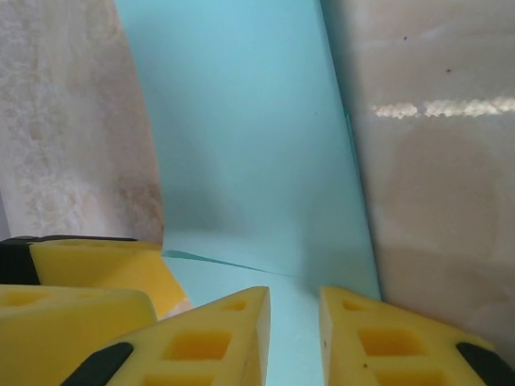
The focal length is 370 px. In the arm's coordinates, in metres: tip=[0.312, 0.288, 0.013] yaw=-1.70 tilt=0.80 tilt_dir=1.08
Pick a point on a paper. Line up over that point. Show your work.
Paper: at (220, 9)
Going straight down, the gripper lands at: (310, 295)
Offset right in the image ≈ -0.031 m
Offset up in the image ≈ 0.075 m
Image right, in the arm's axes = (cos(yaw), sin(yaw)) = (cos(-1.70), sin(-1.70)) = (-0.129, -0.992)
Image up, in the arm's axes = (-sin(yaw), cos(yaw)) = (0.992, -0.129)
Move = offset right * image right + offset up * image up = -0.031 * (-0.129, -0.992) + 0.075 * (0.992, -0.129) = (0.078, 0.021) m
New position = tip + move = (0.312, 0.288) + (0.078, 0.021) = (0.390, 0.309) m
Length of the move = sqrt(0.078^2 + 0.021^2) = 0.081 m
Lined up before moving (within 0.02 m)? 0.081 >= 0.02, so no
